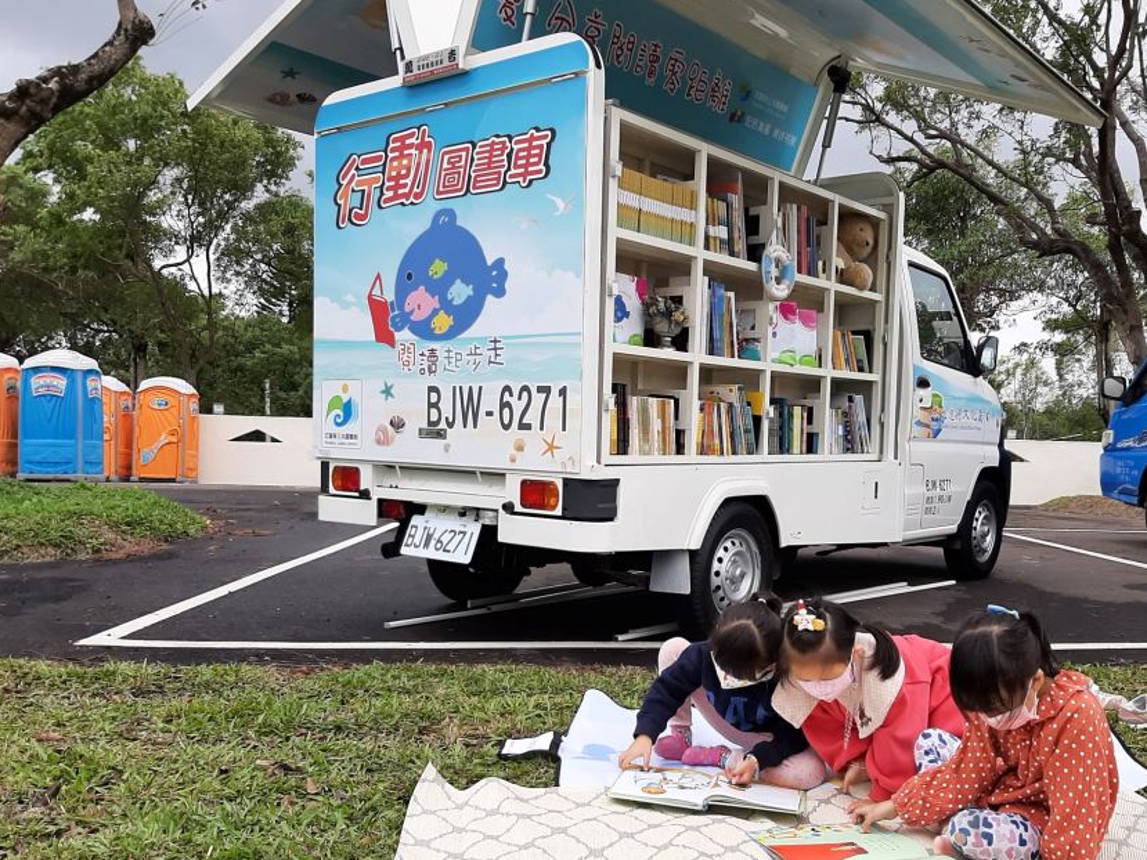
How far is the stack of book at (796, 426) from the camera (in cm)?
591.8
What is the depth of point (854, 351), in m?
6.46
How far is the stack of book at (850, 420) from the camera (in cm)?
643.0
